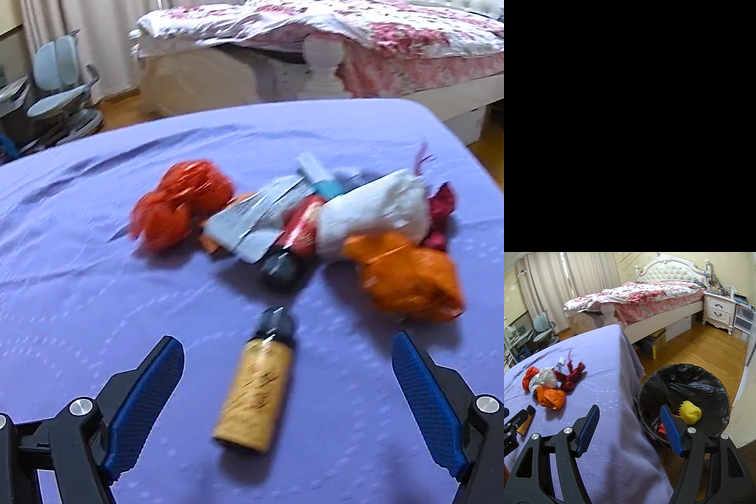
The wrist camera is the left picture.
Q1. distance from camera to the orange bag at (407, 277) in inches?
A1. 5.5

Q2. distance the purple tablecloth at (12, 312) and the desk chair at (60, 79)
I need it in inches.
A2. 94.8

Q3. Measure the white crumpled wrapper at (377, 209) to the black cap at (276, 324), straight line. I need it in inches.
A3. 2.9

Q4. Tell me if the black cap at (276, 324) is farther away than the bed at (336, 31). (Y/N)
A4. N

Q5. Is the desk chair at (60, 79) out past 200 in from the camera? (Y/N)
A5. N

Q6. Measure how far the bed at (336, 31) and the orange bag at (407, 277) are from each other. I need it in inches.
A6. 24.7

